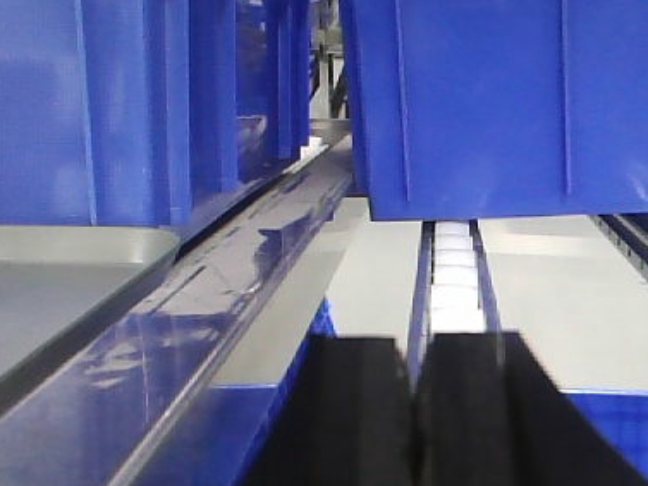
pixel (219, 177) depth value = 52.2 cm
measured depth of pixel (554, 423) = 9.1 cm
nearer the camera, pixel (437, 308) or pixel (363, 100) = pixel (437, 308)
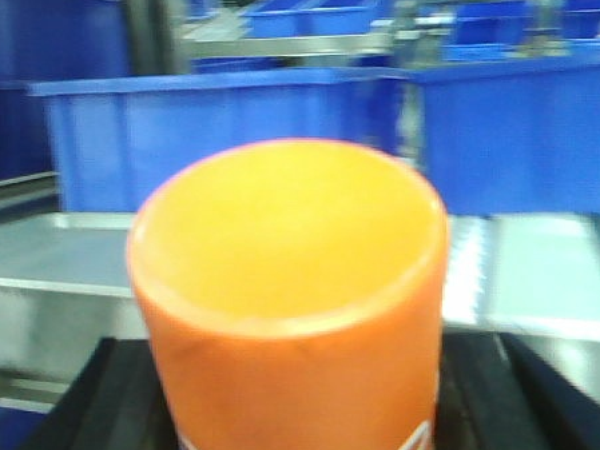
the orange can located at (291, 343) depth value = 7.5 cm
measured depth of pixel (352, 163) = 10.2 cm
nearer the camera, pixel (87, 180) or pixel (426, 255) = pixel (426, 255)
